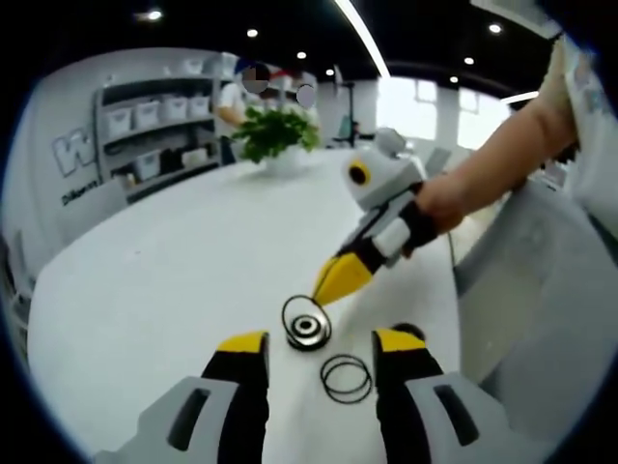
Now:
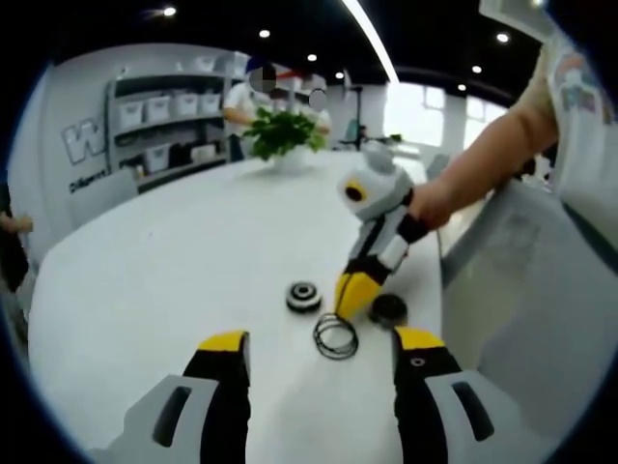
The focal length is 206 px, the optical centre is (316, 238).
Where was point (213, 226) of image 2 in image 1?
[202, 240]
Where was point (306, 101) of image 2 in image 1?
[295, 99]
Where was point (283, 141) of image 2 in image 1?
[275, 142]
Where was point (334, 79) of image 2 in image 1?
[325, 76]
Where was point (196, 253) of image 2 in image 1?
[184, 274]
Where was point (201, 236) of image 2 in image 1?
[189, 253]
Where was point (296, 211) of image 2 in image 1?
[292, 218]
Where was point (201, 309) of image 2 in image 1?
[192, 344]
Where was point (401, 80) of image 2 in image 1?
[392, 74]
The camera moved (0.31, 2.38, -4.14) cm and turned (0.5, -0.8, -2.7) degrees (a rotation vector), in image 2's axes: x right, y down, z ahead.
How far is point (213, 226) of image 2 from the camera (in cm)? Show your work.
In image 1: (202, 240)
Lens distortion: too large to triangulate
Depth by eye ~ 41.6 cm
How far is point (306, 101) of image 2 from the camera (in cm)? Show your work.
In image 1: (295, 99)
Lens distortion: too large to triangulate
Depth by eye ~ 336.4 cm
